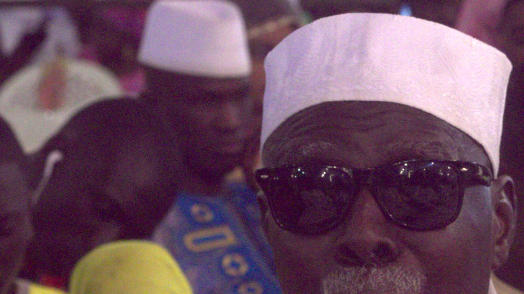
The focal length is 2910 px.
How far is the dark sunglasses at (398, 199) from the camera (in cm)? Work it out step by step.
Edge pixels: (259, 188), (493, 179)
Actual size ≈ 15.9 cm
Size in the image = √((493 - 259)² + (188 - 179)²) = 234 px
Distance = focal length × actual size / size in the image = 2910 × 15.9 / 234 = 197.7 cm
